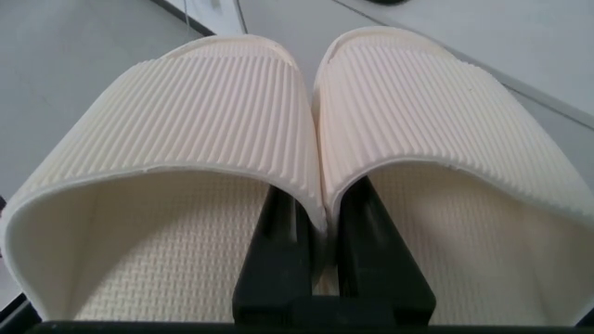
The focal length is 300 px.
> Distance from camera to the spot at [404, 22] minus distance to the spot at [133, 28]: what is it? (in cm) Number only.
-118.4
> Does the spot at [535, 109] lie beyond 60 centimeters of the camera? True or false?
False
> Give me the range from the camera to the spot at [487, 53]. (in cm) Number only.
28.8
